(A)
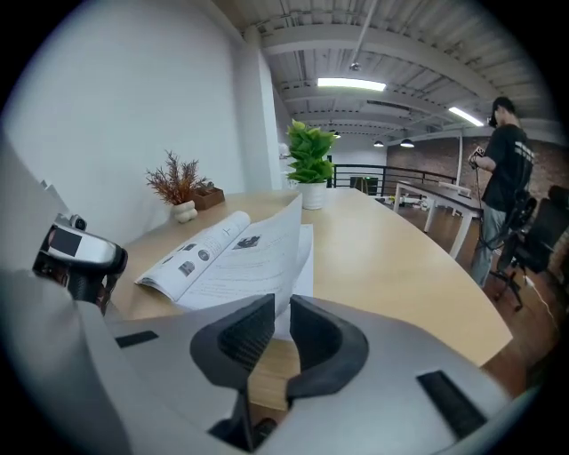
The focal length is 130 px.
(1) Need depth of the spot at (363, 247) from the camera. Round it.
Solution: approx. 24 cm
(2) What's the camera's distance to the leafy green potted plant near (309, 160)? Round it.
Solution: approx. 39 cm
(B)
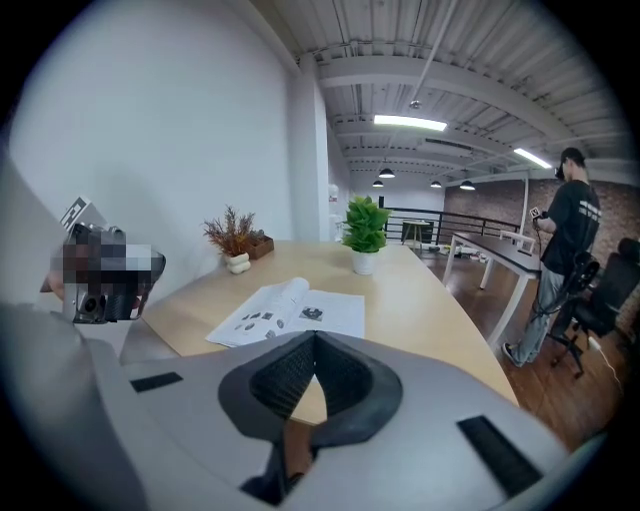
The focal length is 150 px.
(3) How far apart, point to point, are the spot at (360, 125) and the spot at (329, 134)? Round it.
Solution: approx. 72 cm
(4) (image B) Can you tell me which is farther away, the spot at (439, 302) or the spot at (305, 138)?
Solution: the spot at (305, 138)
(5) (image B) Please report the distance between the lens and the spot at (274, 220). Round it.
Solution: approx. 121 cm
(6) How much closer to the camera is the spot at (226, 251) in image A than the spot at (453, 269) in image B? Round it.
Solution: 199 cm
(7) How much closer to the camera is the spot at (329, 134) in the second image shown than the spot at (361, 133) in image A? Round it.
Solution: 118 cm
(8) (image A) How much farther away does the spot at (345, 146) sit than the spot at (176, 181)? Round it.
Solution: approx. 385 cm
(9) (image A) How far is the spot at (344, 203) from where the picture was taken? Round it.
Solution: approx. 51 cm
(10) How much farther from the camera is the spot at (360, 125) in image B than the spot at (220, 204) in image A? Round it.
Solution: 194 cm
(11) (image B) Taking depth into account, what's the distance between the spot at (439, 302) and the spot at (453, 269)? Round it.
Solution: approx. 285 cm
